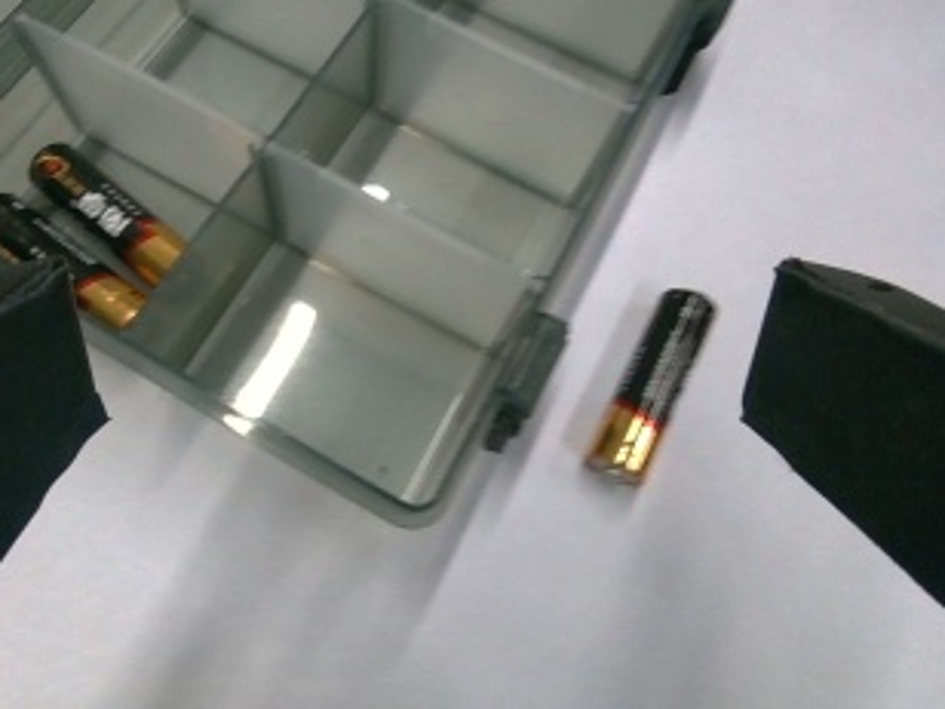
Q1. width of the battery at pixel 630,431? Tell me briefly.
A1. The battery at pixel 630,431 measures 1.3 cm across.

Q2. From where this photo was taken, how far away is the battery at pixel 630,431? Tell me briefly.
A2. From where the picture was taken, the battery at pixel 630,431 is about 15.0 cm away.

